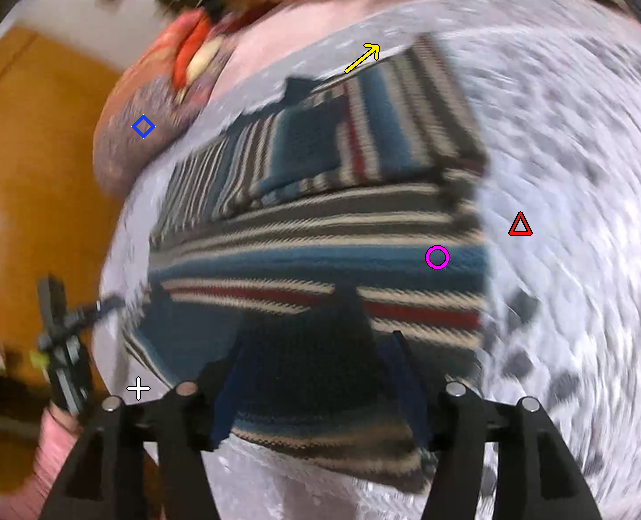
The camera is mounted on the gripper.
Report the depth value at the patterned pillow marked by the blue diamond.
Around 0.531 m.
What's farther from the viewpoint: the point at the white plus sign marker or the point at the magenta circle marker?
The point at the white plus sign marker is the farther one.
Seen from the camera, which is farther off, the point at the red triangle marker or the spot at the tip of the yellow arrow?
The spot at the tip of the yellow arrow is further away.
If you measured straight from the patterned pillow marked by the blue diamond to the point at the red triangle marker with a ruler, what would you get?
0.776 m
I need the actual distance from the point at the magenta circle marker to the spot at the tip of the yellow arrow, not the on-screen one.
Best guess: 0.322 m.
